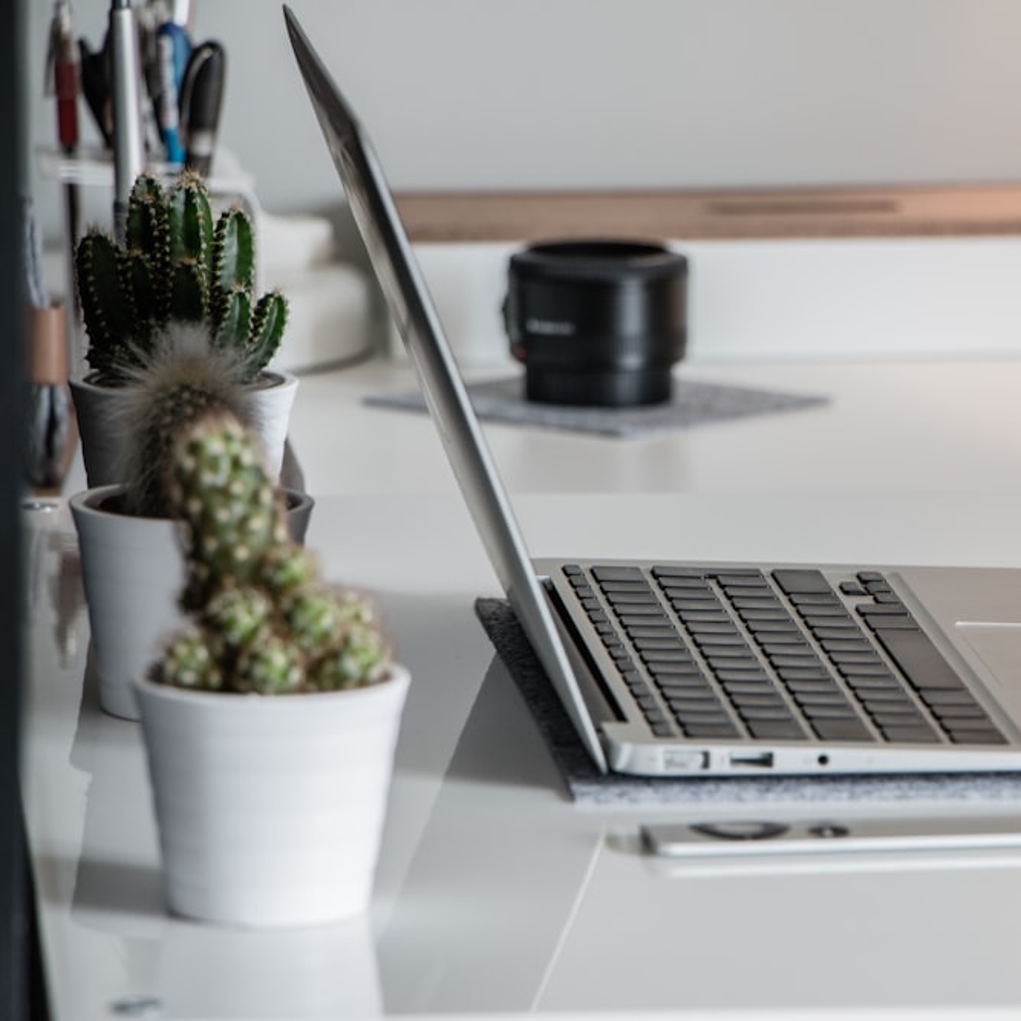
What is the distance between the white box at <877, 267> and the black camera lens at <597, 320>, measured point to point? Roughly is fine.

The distance of the white box at <877, 267> from the black camera lens at <597, 320> is about 21 cm.

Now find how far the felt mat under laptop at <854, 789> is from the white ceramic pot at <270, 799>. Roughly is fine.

The distance of the white ceramic pot at <270, 799> from the felt mat under laptop at <854, 789> is about 15 cm.

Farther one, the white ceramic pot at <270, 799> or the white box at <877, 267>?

Of the white ceramic pot at <270, 799> and the white box at <877, 267>, the one farther from the camera is the white box.

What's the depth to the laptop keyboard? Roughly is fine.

The laptop keyboard is at a depth of 92 cm.

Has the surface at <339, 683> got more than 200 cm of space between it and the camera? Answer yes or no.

No.

